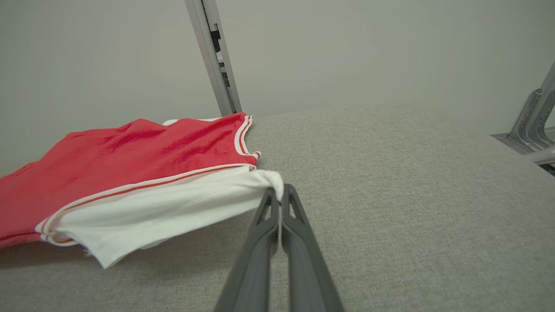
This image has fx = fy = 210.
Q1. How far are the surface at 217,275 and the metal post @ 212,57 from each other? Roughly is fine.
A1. ~58 centimeters

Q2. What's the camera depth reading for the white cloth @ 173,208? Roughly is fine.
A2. ~12 centimeters

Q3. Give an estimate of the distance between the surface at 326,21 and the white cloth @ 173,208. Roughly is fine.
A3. ~60 centimeters

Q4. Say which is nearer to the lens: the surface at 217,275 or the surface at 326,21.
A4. The surface at 217,275

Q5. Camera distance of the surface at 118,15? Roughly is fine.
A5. ~49 centimeters

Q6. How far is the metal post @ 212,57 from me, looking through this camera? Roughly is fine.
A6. ~57 centimeters

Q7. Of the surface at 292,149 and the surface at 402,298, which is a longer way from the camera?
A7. The surface at 292,149

